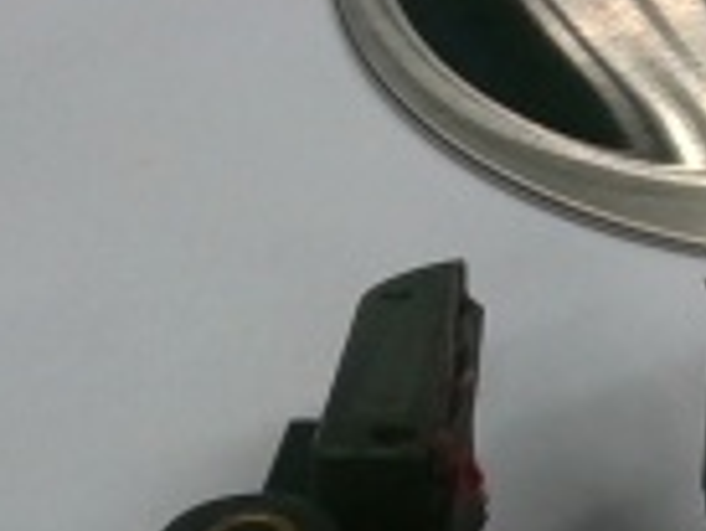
The image puts point (450, 353) at a depth of 84 mm.
In the comparison between point (28, 440) and point (419, 476), the closer to the camera is point (419, 476).
From the lens, point (193, 33) is about 180 mm away.
Weighing point (466, 162) against point (435, 461) for camera distance, the nearer is point (435, 461).
A straight line from point (419, 476) to point (193, 33) would be 124 mm long.
